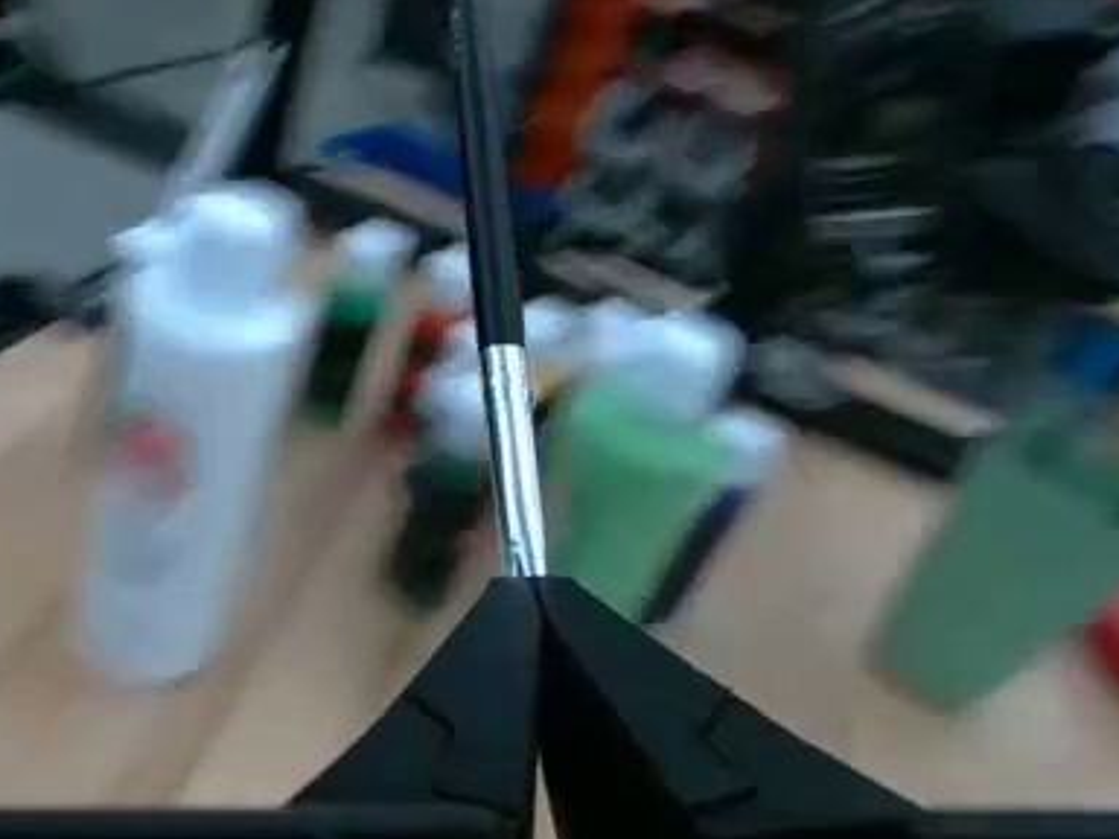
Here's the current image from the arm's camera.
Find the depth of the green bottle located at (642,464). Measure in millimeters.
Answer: 267
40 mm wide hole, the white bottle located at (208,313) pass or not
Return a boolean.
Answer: false
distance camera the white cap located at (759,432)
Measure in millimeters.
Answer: 390
